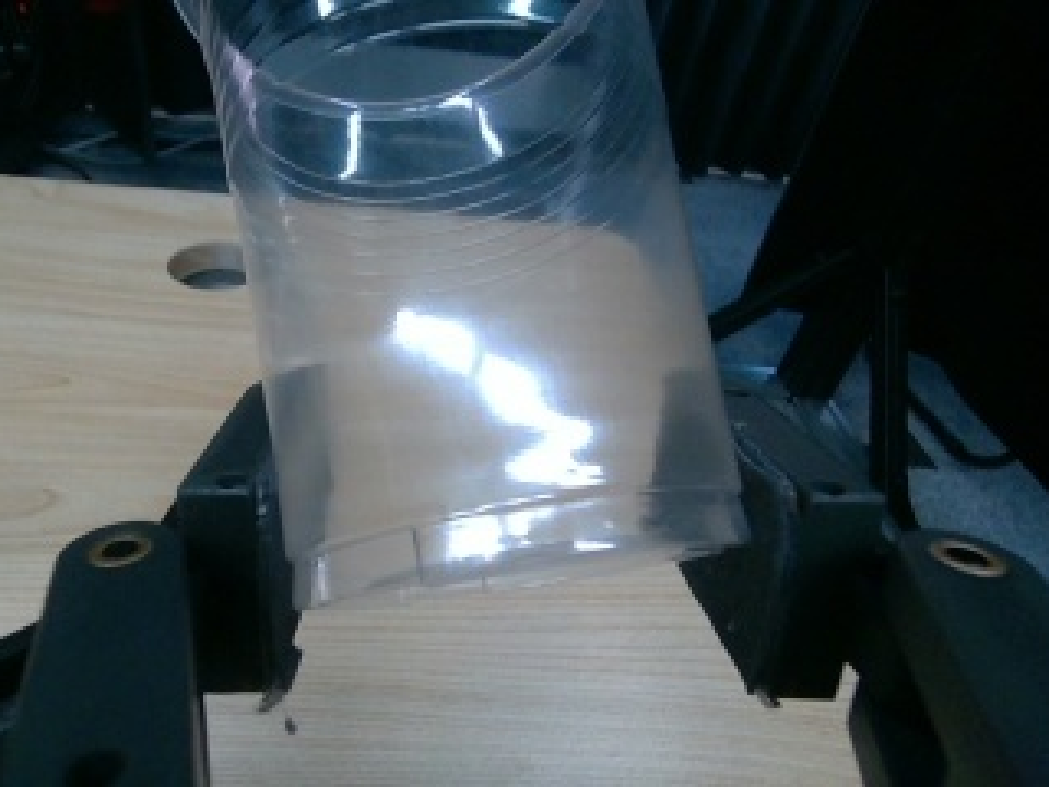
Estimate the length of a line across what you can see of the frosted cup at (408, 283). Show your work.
Real span ≈ 4.8 cm
Opposite edges: (257, 313), (685, 231)
Span in the image = √((685 - 257)² + (313 - 231)²) = 436 px
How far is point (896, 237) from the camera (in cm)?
114.8
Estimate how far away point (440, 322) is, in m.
0.07
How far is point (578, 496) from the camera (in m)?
0.07
